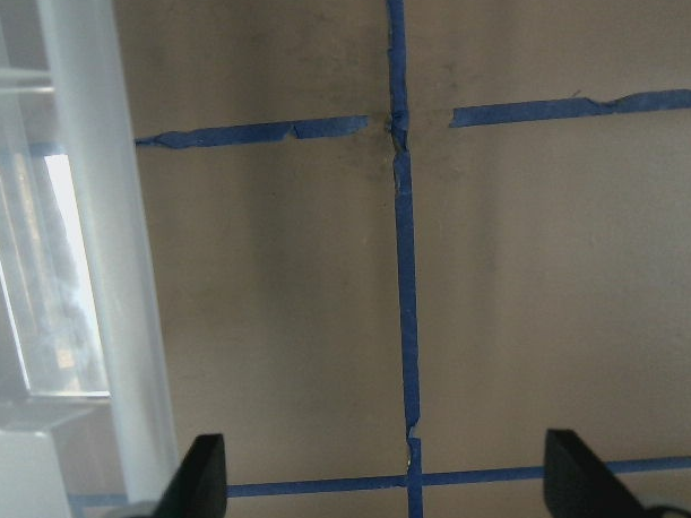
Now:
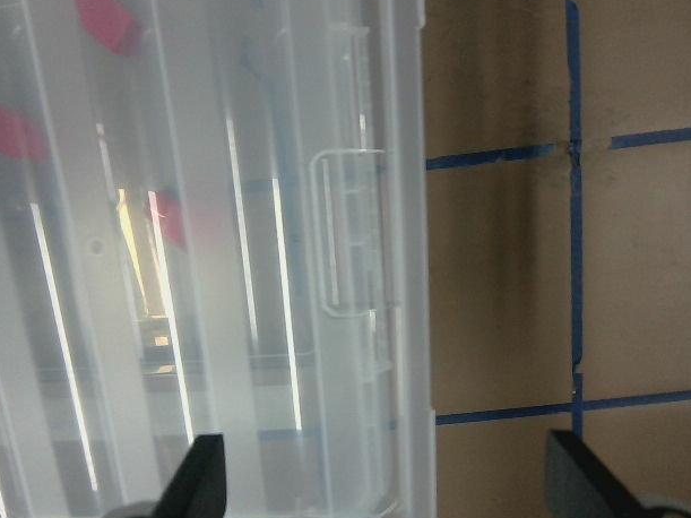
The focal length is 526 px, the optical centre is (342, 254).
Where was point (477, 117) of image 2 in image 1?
[250, 69]
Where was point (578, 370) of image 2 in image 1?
[414, 434]
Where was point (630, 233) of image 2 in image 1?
[483, 252]
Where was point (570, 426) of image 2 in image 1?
[407, 505]
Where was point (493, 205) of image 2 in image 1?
[283, 203]
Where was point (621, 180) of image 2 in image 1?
[469, 174]
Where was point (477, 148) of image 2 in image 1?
[254, 118]
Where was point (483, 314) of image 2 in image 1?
[279, 356]
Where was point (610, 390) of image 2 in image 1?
[459, 461]
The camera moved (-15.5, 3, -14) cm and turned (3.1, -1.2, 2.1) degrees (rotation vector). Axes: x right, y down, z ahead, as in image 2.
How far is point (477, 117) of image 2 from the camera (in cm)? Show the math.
Same point in image 1: (250, 69)
Lens distortion: small
With the camera's turn undone = (250, 69) rotated by (-3.1, 1.2, -2.1) degrees = (257, 104)
Parallax in x = 257 − 477 = -220 px
Pixels from centre = 257 − 342 = -85 px
Depth = (focal length × move right − pixels from centre × move ahead) / parallax = (526 × (-15.5) − (-85) × (-14)) / (-220) = (-8153 − 1190) / (-220) = -9343 / (-220) = 42.5 cm
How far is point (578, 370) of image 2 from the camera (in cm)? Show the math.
Same point in image 1: (414, 434)
Lens distortion: small
With the camera's turn undone = (414, 434) rotated by (-3.1, 1.2, -2.1) degrees = (434, 464)
Parallax in x = 434 − 578 = -144 px
Pixels from centre = 434 − 342 = 92 px
Depth = (focal length × move right − pixels from centre × move ahead) / parallax = (526 × (-15.5) − 92 × (-14)) / (-144) = (-8153 − (-1288)) / (-144) = -6865 / (-144) = 47.7 cm
